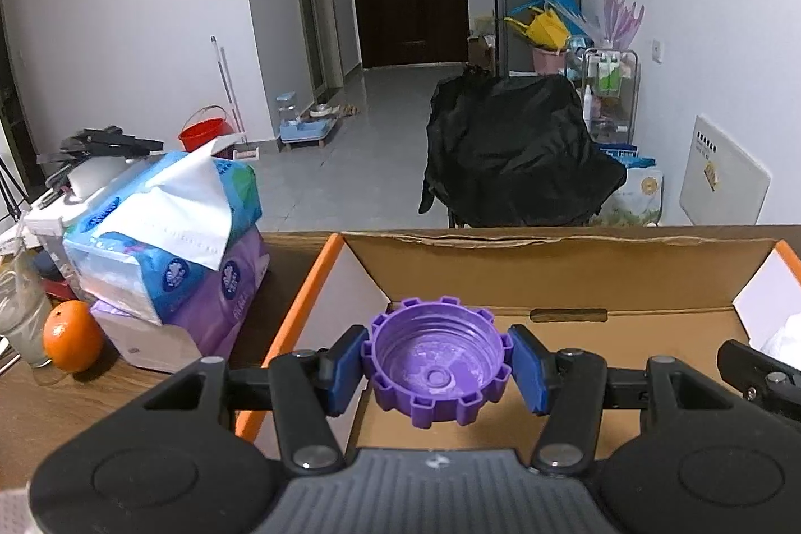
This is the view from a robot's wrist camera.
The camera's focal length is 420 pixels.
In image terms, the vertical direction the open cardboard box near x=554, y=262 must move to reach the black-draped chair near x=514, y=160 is up.
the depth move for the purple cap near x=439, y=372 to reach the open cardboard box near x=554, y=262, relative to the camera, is farther
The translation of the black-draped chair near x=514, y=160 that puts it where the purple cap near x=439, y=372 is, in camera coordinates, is 0.23 metres left, 0.27 metres down and 1.15 metres back.
